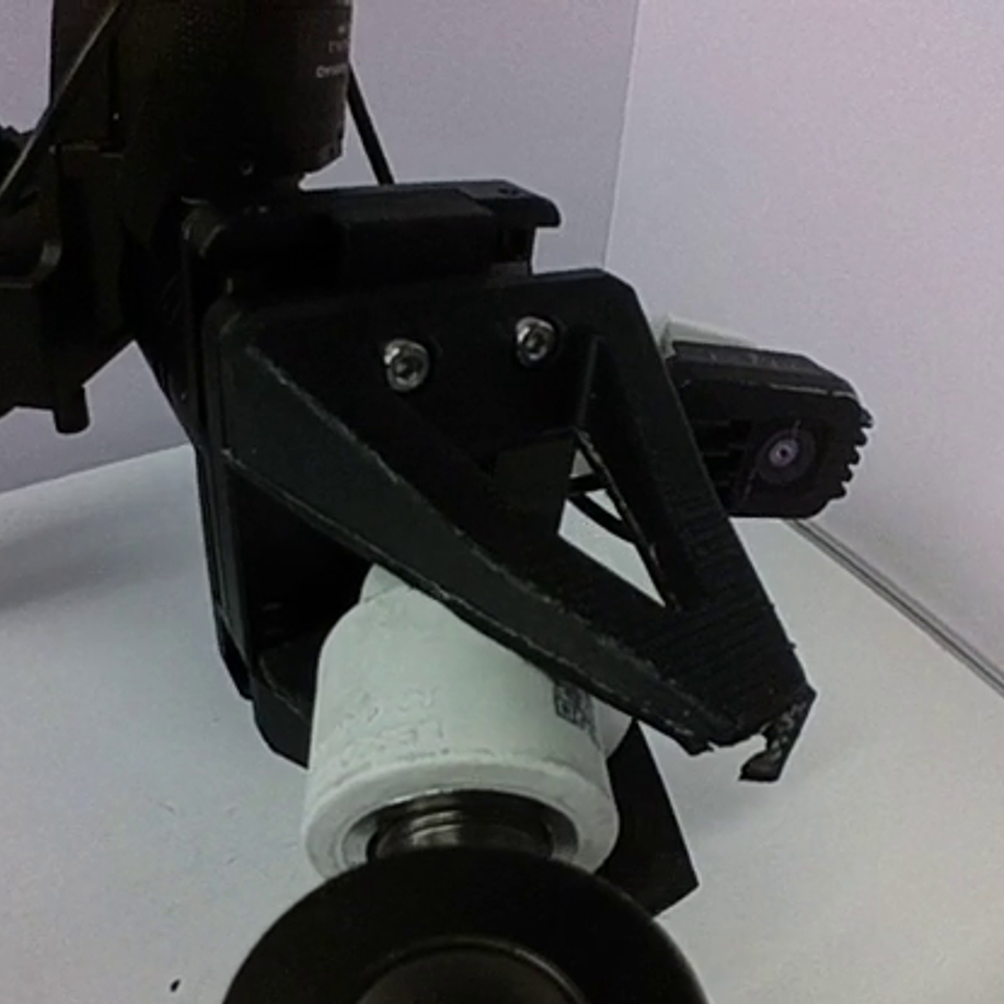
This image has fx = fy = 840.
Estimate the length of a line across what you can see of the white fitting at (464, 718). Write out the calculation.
Physical size ≈ 3.5 cm
Endpoints: (314, 723), (595, 715)
Size in the image = sqrt((595 - 314)^2 + (723 - 715)^2) = 281 px
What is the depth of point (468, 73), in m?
0.619
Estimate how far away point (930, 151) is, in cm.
46.6
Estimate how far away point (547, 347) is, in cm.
12.1
